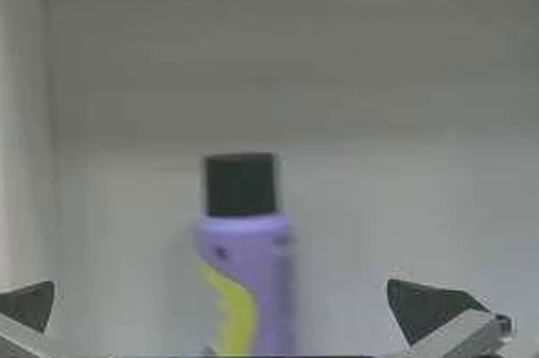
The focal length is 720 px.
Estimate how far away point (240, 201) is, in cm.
32.5
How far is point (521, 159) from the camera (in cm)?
38.8
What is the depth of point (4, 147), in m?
0.30
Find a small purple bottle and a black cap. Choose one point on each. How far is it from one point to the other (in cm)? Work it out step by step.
Small purple bottle: pixel (242, 234), depth ≈ 32.1 cm
Black cap: pixel (242, 179), depth ≈ 32.6 cm
Offset across the image ≈ 2.4 cm
Depth offset = 32.6 - 32.1 = 0.5 cm
Straight-line distance = √(offset across the image² + depth offset²) = √(2.4² + 0.5²) = 2.5 cm
